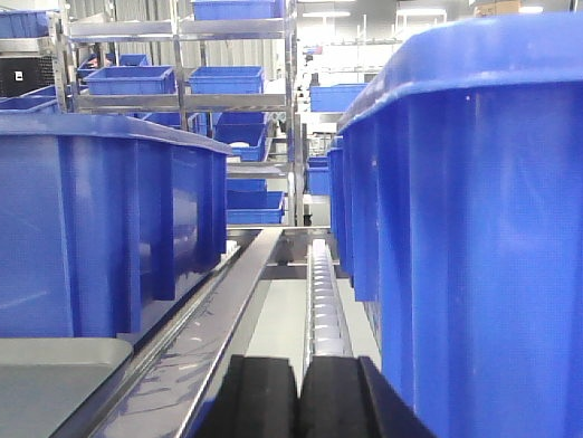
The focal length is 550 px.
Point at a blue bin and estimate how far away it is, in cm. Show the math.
Pixel: (69, 248)
Opposite edges: (87, 115), (87, 335)
Apparent span = 335 − 115 = 220 px
Real span ≈ 14.7 cm
Distance from the camera = focal length × real span ÷ apparent span = 550 × 14.7 ÷ 220 = 36.8 cm
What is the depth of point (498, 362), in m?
0.180
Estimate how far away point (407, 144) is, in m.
0.198
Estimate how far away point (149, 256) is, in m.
0.444
